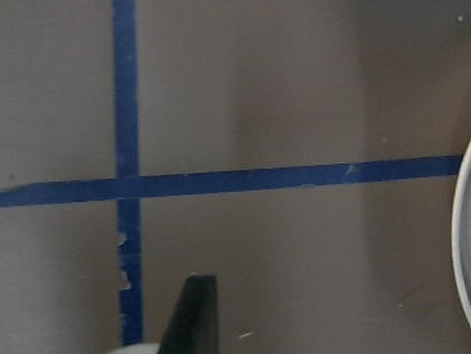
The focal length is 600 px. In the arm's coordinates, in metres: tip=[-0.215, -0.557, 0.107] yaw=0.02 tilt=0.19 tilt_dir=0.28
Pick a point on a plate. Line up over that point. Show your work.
Plate: pixel (470, 211)
Going straight down, the gripper lands at: (279, 201)
Gap right in the image ~ 0.087 m
Gap up in the image ~ -0.007 m
Image right, in the arm's axes = (cos(yaw), sin(yaw)) = (cos(0.02), sin(0.02)) = (1.000, 0.020)
Image up, in the arm's axes = (-sin(yaw), cos(yaw)) = (-0.020, 1.000)
Move = gap right * image right + gap up * image up = 0.087 * (1.000, 0.020) + (-0.007) * (-0.020, 1.000) = (0.087, -0.005) m
Target = tip + move = (-0.215, -0.557) + (0.087, -0.005) = (-0.128, -0.562) m
Length of the move = sqrt(0.087**2 + (-0.005)**2) = 0.087 m
Lined up before moving (within 0.02 m)? 0.087 >= 0.02, so no
